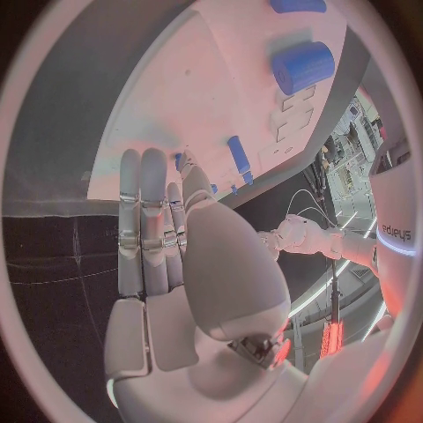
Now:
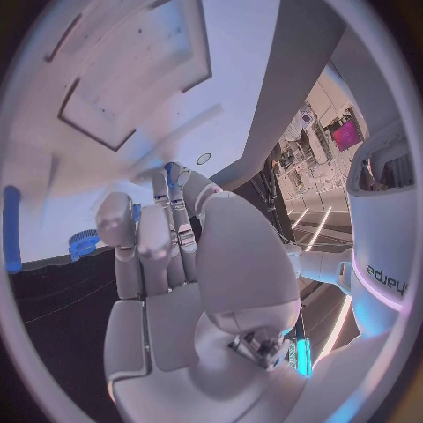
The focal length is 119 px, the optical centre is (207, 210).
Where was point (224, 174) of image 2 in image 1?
[289, 162]
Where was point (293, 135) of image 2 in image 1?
[342, 129]
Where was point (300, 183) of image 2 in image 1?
[349, 182]
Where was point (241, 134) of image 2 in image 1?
[306, 137]
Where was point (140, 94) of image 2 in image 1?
[290, 127]
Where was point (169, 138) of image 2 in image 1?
[282, 138]
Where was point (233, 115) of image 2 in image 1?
[305, 129]
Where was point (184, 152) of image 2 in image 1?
[282, 145]
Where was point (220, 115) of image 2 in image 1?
[300, 130]
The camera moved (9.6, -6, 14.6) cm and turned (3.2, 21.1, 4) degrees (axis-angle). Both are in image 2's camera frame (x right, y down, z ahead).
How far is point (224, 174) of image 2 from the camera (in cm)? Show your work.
In image 1: (289, 162)
Lens distortion: too large to triangulate
Estimated depth ≈ 30.4 cm
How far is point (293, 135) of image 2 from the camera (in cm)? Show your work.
In image 1: (342, 129)
Lens distortion: too large to triangulate
Estimated depth ≈ 148.3 cm
